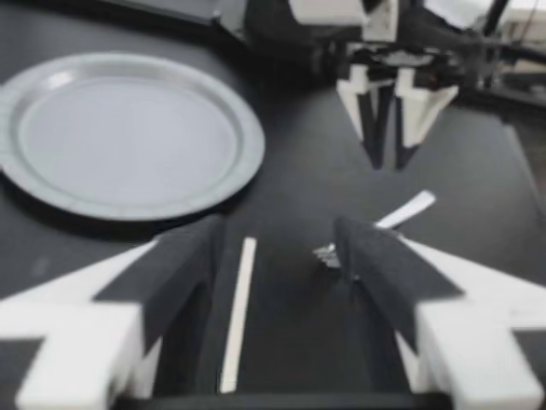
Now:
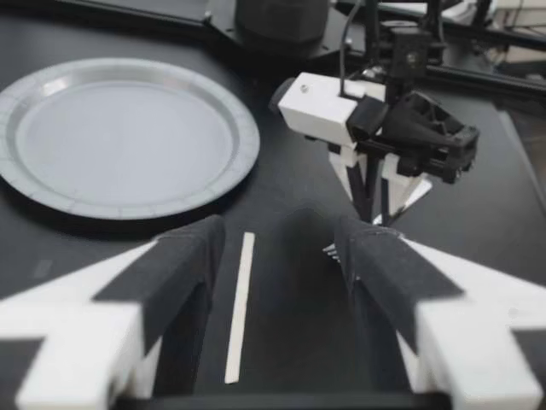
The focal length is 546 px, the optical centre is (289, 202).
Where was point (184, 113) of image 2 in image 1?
[189, 113]
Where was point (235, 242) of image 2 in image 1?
[236, 246]
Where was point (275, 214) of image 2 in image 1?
[277, 221]
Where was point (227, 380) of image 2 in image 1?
[223, 389]
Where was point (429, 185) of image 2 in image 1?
[431, 199]
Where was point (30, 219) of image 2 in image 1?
[30, 216]
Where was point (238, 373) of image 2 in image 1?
[234, 382]
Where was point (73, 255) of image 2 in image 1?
[73, 254]
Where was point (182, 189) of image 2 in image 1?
[184, 191]
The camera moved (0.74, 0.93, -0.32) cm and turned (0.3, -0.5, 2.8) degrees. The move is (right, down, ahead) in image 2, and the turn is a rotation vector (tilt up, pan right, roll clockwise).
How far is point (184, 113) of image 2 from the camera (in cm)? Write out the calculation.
In image 1: (189, 113)
Lens distortion: small
With the camera's turn undone = (189, 113) rotated by (-0.3, 0.5, -2.8) degrees = (190, 121)
Parallax in y = 121 - 113 = 8 px, too small to triangulate
Depth ≈ 59.6 cm
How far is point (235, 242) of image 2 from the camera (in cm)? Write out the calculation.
In image 1: (236, 246)
Lens distortion: small
With the camera's turn undone = (236, 246) rotated by (-0.3, 0.5, -2.8) degrees = (243, 251)
Parallax in y = 251 - 242 = 9 px, too small to triangulate
Depth ≈ 47.2 cm
